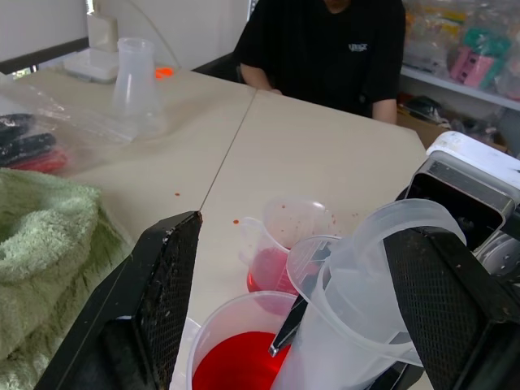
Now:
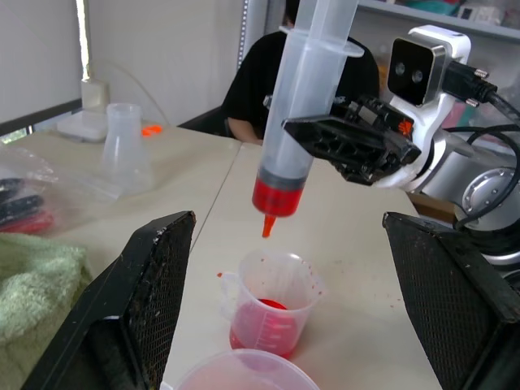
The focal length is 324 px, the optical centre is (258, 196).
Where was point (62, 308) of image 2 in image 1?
[82, 246]
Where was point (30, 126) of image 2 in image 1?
[34, 65]
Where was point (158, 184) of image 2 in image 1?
[171, 129]
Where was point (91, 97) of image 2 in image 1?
[98, 34]
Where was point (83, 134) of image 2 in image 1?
[92, 74]
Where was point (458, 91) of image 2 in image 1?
moved
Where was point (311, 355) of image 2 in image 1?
hidden
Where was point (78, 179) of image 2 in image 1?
[90, 119]
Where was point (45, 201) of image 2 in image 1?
[57, 140]
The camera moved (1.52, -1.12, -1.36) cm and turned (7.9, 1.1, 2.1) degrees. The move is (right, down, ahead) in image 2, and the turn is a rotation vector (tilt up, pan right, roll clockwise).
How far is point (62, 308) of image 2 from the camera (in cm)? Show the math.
In image 1: (82, 246)
Lens distortion: small
Without the rotation = (82, 246) rotated by (-7.9, -1.1, -2.1) degrees = (71, 301)
Parallax in x = 71 - 62 = 9 px, too small to triangulate
Depth by eye ≈ 25.9 cm
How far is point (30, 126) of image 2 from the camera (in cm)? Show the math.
In image 1: (34, 65)
Lens distortion: small
Without the rotation = (34, 65) rotated by (-7.9, -1.1, -2.1) degrees = (31, 121)
Parallax in y = 121 - 126 = -5 px, too small to triangulate
Depth by eye ≈ 82.3 cm
